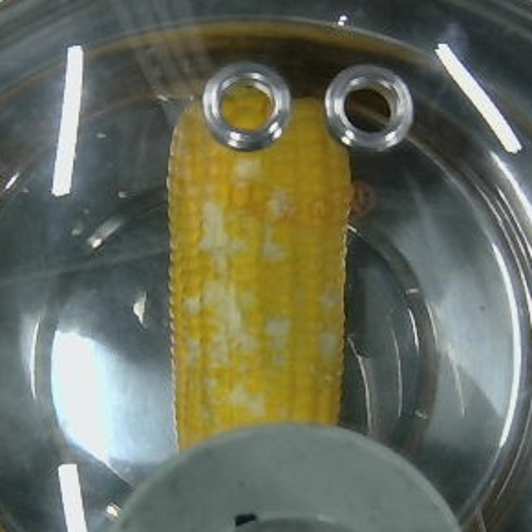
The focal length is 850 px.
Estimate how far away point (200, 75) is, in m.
0.218
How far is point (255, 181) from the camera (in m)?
0.215
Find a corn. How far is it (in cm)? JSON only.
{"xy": [256, 216], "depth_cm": 21.7}
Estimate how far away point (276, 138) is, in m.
0.211
